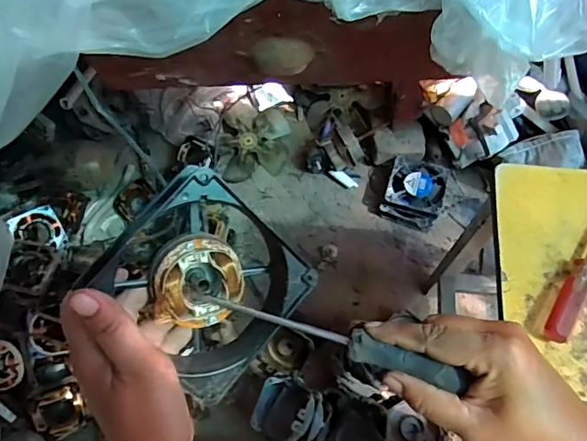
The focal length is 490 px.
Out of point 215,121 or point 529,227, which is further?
point 215,121

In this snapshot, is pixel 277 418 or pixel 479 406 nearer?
pixel 479 406

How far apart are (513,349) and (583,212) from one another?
0.918 feet

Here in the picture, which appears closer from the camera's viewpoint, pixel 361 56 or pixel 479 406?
pixel 479 406

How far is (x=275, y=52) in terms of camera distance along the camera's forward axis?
0.389m

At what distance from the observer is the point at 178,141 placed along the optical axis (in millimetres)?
1042

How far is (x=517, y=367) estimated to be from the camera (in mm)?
284

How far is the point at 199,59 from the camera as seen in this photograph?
1.377 feet

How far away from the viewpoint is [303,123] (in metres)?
1.065

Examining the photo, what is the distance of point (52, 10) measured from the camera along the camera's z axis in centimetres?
31.7

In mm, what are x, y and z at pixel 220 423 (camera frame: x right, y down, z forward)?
(-122, 337, 813)

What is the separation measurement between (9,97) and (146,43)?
12.0cm

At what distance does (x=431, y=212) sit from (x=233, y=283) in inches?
26.26

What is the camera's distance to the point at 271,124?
103.5cm

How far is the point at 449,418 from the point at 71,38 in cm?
35.1

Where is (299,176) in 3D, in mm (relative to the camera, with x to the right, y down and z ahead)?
(13, -92, 1022)

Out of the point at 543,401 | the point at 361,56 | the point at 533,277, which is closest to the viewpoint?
the point at 543,401

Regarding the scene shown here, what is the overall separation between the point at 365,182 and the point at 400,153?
0.312 ft

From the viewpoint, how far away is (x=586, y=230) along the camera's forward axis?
48.5cm

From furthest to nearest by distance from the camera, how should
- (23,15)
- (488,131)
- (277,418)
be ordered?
1. (488,131)
2. (277,418)
3. (23,15)

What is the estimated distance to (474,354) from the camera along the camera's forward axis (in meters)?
0.291

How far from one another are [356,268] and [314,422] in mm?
303

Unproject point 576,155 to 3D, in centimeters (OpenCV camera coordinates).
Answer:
(54.7, -12.7, 93.4)
